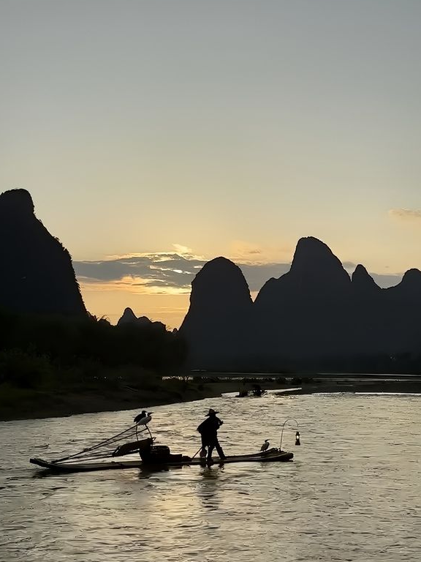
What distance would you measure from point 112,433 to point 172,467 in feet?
43.8

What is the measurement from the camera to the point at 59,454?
97.3ft

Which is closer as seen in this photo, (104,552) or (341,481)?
(104,552)

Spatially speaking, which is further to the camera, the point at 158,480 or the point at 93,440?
the point at 93,440

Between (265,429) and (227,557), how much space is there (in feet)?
103

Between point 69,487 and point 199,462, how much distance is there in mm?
5993

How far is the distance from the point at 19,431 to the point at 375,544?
2835 cm

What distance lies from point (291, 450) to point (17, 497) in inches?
630

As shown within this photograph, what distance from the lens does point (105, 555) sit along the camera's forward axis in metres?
13.8

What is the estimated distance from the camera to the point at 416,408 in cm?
6988

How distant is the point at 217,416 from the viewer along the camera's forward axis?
56414 millimetres

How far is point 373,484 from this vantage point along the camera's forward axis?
76.7ft

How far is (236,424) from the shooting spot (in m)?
49.1

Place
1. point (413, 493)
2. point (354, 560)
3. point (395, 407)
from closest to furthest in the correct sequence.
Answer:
point (354, 560) < point (413, 493) < point (395, 407)

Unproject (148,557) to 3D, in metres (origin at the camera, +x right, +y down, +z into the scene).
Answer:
(-1.15, 5.11, 13.53)

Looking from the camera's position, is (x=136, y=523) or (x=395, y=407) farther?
(x=395, y=407)

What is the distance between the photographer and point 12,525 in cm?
1657

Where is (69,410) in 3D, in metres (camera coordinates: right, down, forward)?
(-10.65, 9.72, 55.24)

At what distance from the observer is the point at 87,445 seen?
108ft

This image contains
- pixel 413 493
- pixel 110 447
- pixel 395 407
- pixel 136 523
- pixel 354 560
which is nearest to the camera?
pixel 354 560

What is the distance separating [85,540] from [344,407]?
58981mm

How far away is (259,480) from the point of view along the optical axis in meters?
24.1

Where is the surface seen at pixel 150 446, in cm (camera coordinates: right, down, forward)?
(-217, 593, 2639)
